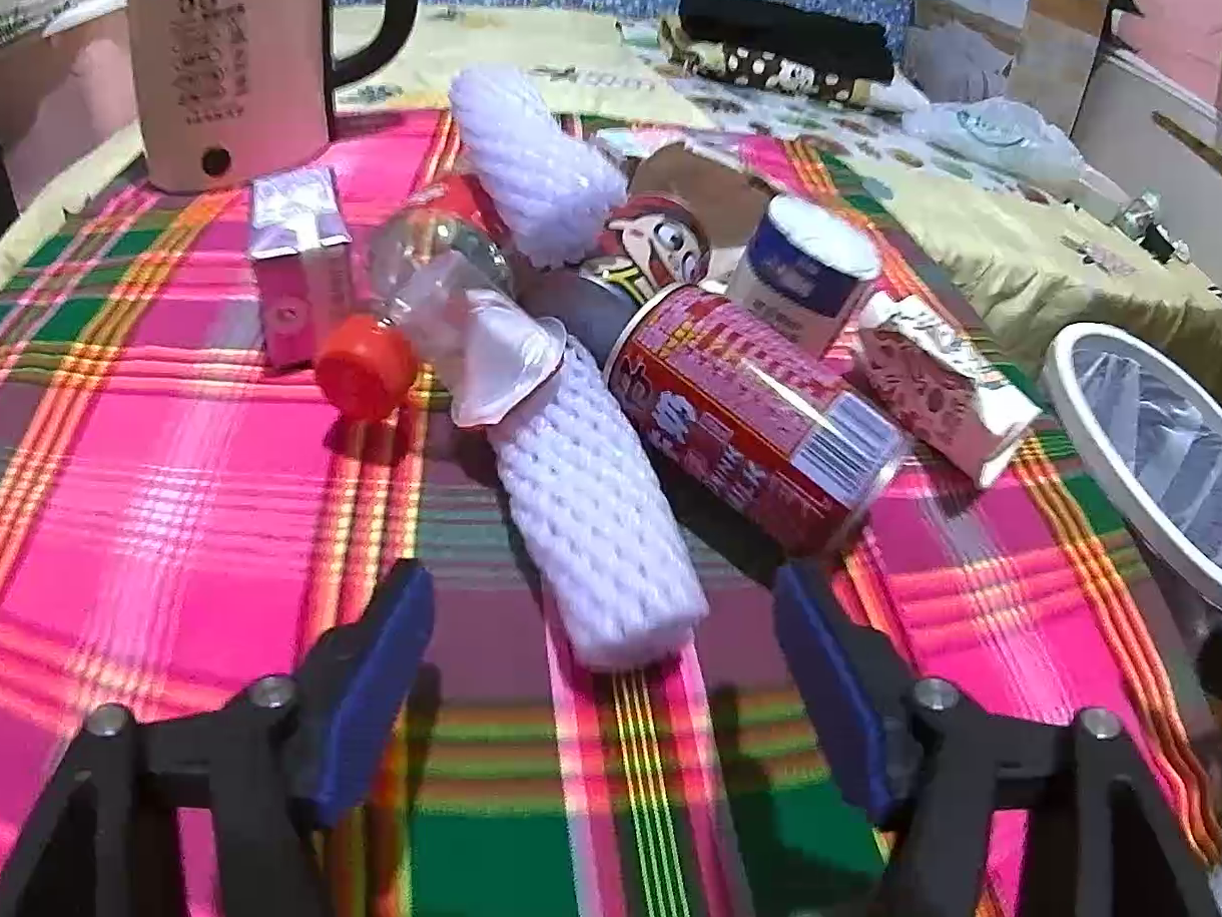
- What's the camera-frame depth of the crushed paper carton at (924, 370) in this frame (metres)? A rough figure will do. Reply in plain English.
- The crushed paper carton at (924, 370) sits 0.21 metres from the camera.
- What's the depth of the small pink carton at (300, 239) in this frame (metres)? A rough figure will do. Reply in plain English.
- The small pink carton at (300, 239) sits 0.19 metres from the camera.
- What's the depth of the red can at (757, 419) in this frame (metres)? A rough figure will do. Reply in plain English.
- The red can at (757, 419) sits 0.16 metres from the camera.
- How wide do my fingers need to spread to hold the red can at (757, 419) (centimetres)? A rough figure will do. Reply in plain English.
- Width-wise, the red can at (757, 419) comes in at 5 centimetres.
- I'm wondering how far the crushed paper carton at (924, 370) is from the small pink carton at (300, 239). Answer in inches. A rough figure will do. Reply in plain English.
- The direct distance between the small pink carton at (300, 239) and the crushed paper carton at (924, 370) works out to 9 inches.
